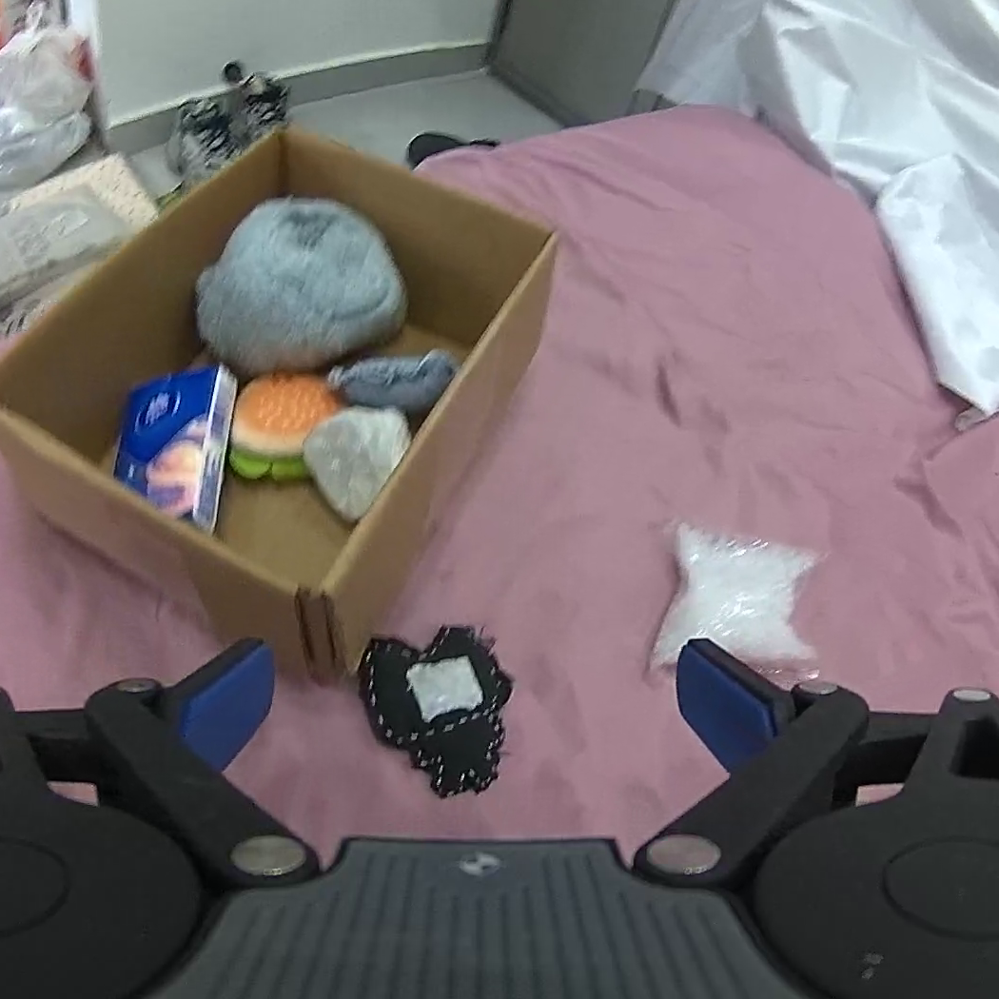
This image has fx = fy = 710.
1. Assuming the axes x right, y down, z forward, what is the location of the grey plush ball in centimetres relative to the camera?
[-7.3, -8.0, 28.3]
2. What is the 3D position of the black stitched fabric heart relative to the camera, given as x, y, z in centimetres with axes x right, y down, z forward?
[-1.6, 8.5, 25.8]
